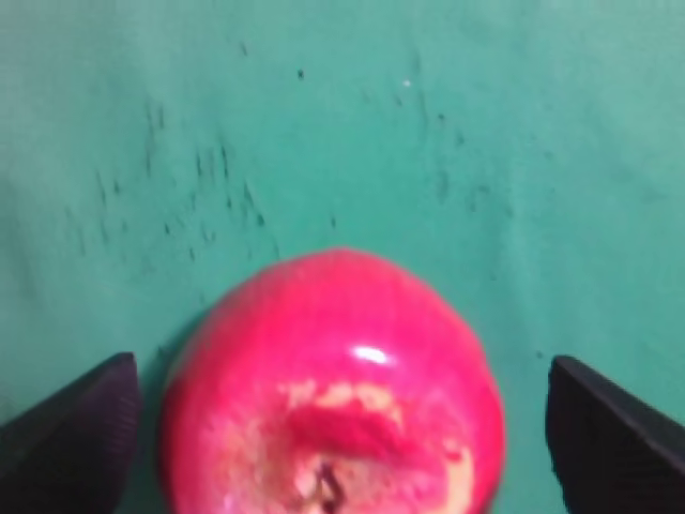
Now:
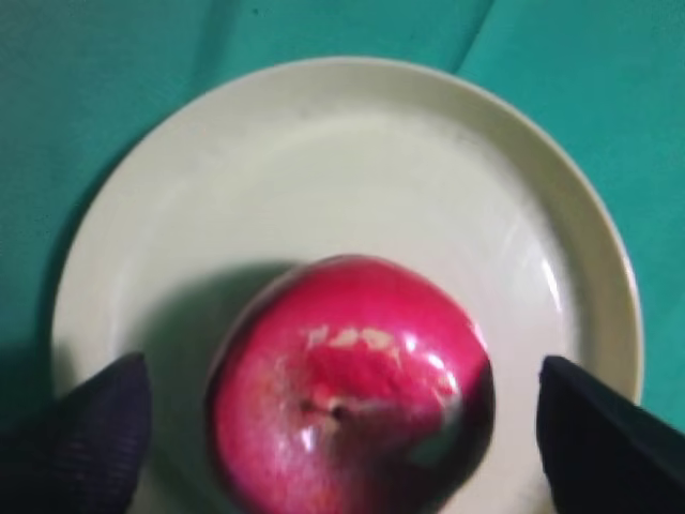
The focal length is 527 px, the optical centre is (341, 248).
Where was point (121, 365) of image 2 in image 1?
on the gripper
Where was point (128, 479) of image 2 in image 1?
on the gripper
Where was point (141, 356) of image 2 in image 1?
on the gripper
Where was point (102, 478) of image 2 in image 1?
on the gripper
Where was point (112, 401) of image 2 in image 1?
on the gripper
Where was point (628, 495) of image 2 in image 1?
on the gripper
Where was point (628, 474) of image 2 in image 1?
on the gripper
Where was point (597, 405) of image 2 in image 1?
on the gripper
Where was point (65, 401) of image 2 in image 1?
on the gripper
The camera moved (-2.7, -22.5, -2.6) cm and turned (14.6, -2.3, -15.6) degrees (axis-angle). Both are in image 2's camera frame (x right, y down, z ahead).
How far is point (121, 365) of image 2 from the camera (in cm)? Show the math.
Match in image 1: it moves with the camera, so can't triangulate
Estimated depth ≈ 10.8 cm
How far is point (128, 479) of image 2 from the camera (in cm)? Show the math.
Match in image 1: it moves with the camera, so can't triangulate
Estimated depth ≈ 10.9 cm
